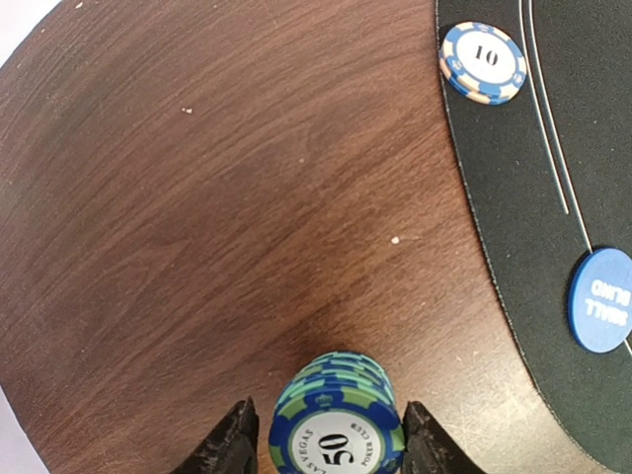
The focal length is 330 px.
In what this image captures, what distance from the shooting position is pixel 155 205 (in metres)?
0.137

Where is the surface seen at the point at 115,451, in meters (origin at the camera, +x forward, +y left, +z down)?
(0.136, 0.117, 0.114)

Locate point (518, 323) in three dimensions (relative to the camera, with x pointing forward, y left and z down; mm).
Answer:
(120, -81, 32)

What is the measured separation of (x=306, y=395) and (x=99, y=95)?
7.25 inches

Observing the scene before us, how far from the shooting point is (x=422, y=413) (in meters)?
0.081

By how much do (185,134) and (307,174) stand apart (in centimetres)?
6.1

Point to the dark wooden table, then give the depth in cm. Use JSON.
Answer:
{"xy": [197, 197], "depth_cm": 13.6}

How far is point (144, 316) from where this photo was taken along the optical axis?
5.36 inches

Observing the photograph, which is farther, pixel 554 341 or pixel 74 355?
pixel 74 355

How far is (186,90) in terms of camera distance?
138 mm

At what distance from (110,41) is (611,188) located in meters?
0.285

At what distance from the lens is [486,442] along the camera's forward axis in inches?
4.78

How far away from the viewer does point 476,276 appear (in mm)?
125

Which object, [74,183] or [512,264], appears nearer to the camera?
[512,264]

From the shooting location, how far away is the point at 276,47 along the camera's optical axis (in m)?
0.135

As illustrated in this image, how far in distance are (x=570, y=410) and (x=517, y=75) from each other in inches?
6.18

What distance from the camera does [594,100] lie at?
119mm
